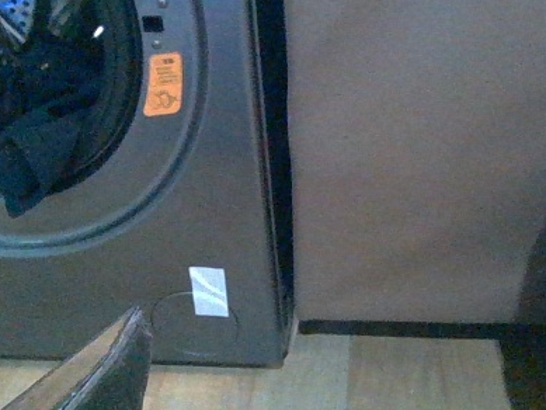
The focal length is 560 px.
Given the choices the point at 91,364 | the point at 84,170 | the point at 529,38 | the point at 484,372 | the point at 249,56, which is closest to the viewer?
the point at 91,364

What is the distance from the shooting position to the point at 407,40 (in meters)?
0.386

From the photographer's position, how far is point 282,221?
55.8 cm

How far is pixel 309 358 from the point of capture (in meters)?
0.684

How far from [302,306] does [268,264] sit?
7.8cm

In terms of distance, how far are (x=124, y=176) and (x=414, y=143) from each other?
0.871 feet

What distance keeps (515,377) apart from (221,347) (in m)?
0.346

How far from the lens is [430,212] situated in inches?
18.99

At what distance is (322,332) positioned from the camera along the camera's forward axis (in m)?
0.665

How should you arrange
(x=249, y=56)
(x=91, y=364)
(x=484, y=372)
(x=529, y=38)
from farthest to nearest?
(x=484, y=372) > (x=249, y=56) > (x=529, y=38) > (x=91, y=364)

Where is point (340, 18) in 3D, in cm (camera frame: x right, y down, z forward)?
(4.9, -13.4, 39.5)

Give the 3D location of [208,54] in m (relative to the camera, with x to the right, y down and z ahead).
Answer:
(-0.049, -0.117, 0.434)

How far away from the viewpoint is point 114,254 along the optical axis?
1.883 ft

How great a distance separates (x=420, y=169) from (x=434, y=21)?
12.8cm

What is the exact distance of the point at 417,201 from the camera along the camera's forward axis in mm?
478

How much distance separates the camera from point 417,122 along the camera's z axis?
1.406 feet

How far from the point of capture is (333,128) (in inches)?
18.18

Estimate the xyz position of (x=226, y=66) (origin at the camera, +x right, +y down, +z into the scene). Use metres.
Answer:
(-0.035, -0.107, 0.434)

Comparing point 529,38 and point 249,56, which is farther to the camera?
point 249,56

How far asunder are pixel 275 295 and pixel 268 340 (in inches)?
1.99

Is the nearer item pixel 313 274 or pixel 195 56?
pixel 195 56

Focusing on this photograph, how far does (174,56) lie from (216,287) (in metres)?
0.234
